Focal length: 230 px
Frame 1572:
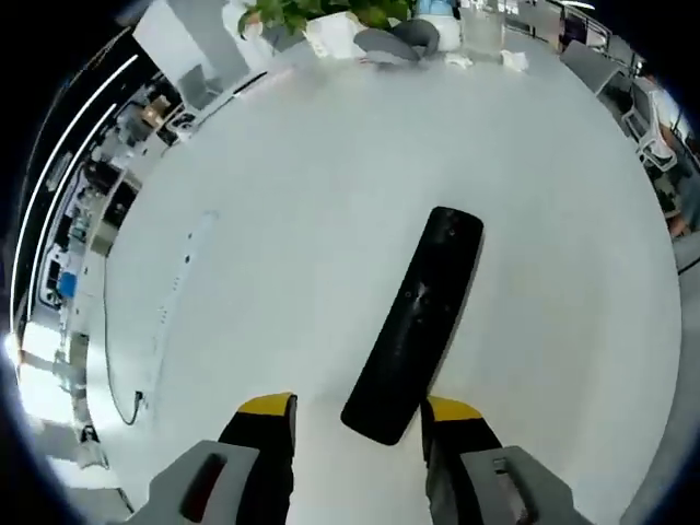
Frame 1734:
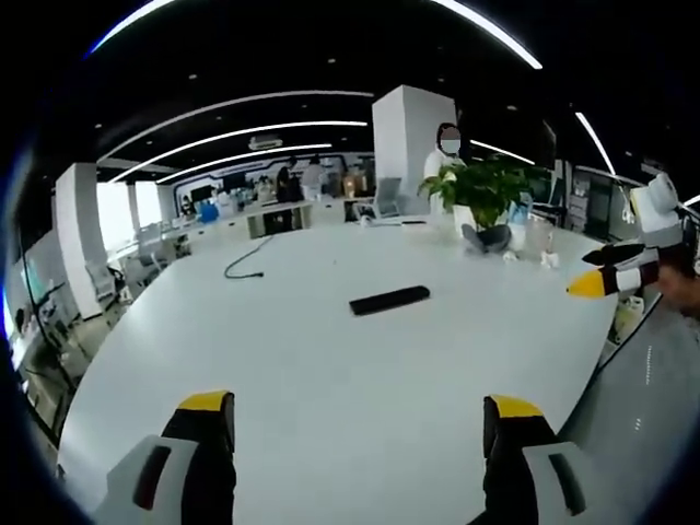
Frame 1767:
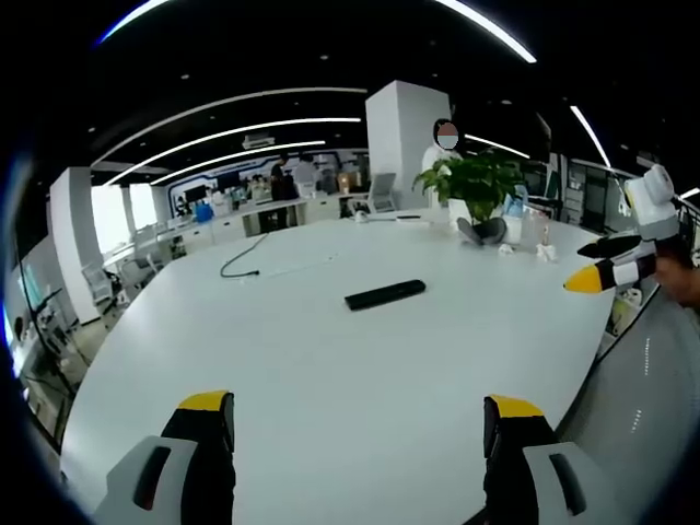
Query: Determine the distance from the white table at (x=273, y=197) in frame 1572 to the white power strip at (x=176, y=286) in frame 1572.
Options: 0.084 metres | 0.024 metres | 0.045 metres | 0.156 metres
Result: 0.156 metres
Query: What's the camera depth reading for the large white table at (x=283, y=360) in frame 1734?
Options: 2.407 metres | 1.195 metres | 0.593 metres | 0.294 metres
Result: 0.294 metres
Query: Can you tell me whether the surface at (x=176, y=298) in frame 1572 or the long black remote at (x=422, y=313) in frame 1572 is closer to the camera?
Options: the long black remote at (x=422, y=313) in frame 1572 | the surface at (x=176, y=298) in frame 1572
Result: the long black remote at (x=422, y=313) in frame 1572
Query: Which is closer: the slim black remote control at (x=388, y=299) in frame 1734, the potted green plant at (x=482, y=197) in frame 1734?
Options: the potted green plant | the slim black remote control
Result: the slim black remote control
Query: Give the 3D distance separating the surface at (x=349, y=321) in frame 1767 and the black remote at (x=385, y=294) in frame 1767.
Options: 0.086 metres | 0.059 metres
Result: 0.086 metres
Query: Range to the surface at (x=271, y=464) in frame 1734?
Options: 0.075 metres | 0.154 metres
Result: 0.154 metres
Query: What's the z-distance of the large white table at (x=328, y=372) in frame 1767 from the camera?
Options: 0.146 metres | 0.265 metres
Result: 0.265 metres
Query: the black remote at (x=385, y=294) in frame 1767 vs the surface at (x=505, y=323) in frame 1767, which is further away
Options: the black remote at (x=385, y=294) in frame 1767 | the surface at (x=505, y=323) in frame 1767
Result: the black remote at (x=385, y=294) in frame 1767
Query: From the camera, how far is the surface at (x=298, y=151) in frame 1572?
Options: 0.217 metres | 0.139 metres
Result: 0.217 metres
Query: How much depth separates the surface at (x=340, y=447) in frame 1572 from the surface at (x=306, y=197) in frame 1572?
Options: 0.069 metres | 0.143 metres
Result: 0.069 metres
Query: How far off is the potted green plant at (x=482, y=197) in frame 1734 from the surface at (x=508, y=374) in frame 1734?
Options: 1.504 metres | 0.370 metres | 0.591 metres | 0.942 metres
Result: 0.591 metres
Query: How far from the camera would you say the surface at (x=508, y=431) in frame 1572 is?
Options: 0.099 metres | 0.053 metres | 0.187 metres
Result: 0.099 metres
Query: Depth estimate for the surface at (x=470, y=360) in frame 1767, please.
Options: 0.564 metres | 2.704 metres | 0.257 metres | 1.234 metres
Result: 0.257 metres
